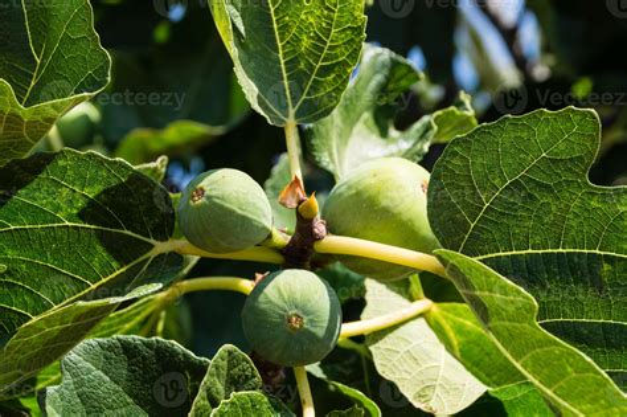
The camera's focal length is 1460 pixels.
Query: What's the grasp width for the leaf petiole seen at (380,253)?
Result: Roughly 0.006 m.
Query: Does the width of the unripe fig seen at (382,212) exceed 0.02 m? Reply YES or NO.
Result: YES.
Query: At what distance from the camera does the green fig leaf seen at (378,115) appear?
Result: Roughly 0.642 m.
